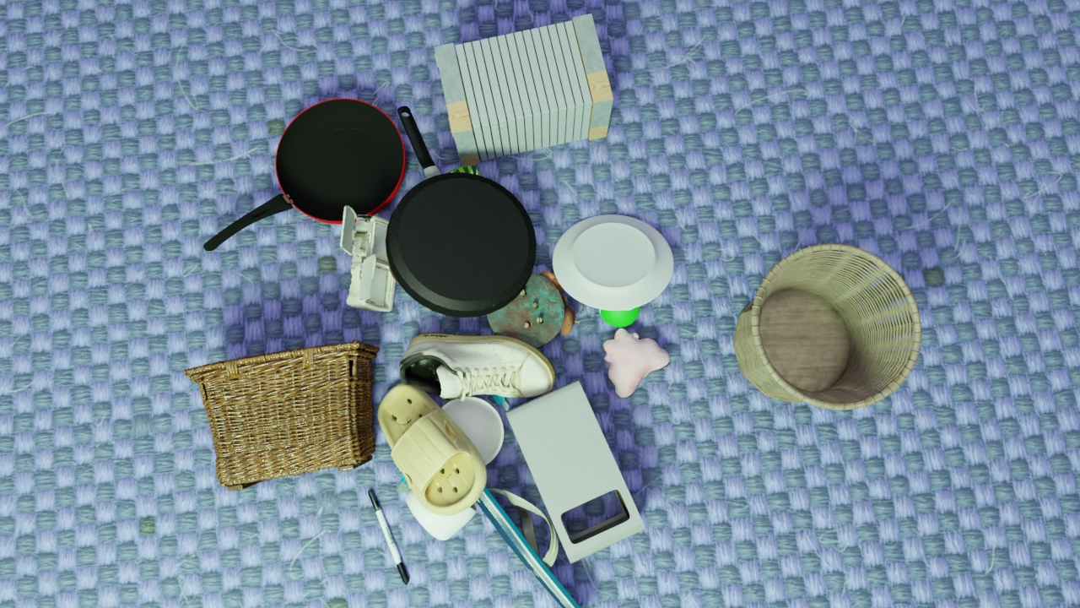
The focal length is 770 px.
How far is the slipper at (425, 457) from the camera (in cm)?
111.4
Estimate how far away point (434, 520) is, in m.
1.118
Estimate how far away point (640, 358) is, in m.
1.177
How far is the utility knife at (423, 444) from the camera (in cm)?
120.5
